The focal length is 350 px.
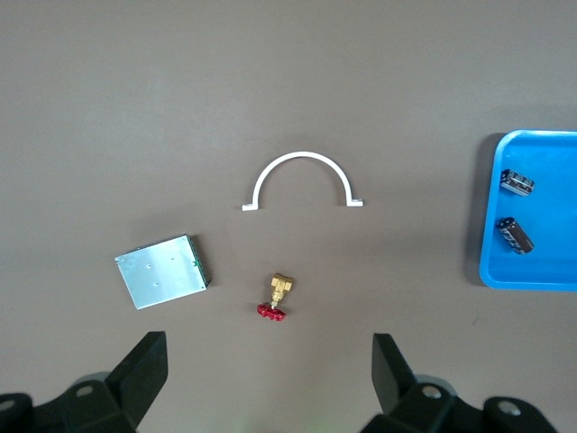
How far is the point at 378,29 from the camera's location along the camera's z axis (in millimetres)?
544

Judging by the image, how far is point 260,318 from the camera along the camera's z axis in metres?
0.640

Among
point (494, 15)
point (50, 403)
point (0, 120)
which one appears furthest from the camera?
point (0, 120)

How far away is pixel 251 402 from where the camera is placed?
674 mm

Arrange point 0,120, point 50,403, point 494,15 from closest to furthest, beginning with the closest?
point 50,403 < point 494,15 < point 0,120

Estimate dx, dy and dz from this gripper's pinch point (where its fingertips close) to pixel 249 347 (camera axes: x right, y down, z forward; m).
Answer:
(-0.068, 0.176, 0.487)

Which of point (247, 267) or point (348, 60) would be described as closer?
point (348, 60)

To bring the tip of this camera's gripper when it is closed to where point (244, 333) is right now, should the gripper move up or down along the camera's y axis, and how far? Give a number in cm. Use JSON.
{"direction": "down", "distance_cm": 14.7}

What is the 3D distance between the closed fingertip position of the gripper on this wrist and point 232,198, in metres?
0.455

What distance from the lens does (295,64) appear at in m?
0.556

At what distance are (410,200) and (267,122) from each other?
275 millimetres

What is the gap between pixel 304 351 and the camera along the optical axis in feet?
2.137

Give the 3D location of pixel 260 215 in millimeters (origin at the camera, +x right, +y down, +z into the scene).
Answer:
(-54, -9, 604)

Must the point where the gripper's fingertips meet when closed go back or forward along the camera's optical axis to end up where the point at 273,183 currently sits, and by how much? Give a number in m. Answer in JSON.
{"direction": "forward", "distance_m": 0.429}

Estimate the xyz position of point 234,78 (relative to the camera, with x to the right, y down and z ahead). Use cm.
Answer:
(-9.1, -23.0, 56.2)

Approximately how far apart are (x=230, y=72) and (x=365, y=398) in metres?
0.637

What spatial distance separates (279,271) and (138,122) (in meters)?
0.347

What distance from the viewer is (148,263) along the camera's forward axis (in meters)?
0.587

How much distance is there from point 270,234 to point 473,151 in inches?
14.49

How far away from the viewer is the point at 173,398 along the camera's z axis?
67.5 centimetres

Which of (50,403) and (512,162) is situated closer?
(50,403)

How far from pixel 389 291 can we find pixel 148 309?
441mm

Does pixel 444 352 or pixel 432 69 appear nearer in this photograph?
pixel 432 69

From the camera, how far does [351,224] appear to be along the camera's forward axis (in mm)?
604

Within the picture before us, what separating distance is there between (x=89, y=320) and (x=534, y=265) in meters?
0.811

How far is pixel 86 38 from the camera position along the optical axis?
55.4 centimetres

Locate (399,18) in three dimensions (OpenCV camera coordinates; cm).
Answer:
(16.9, -31.5, 54.1)
